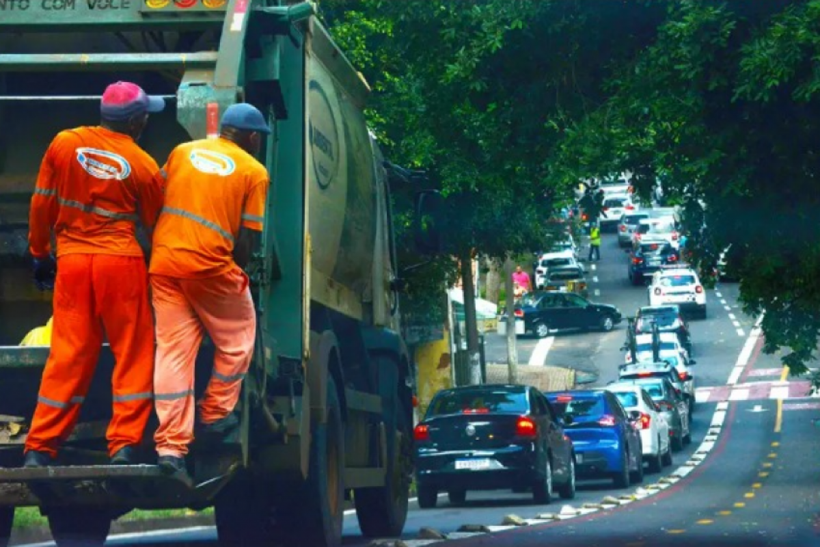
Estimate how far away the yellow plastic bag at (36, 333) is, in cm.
932.8
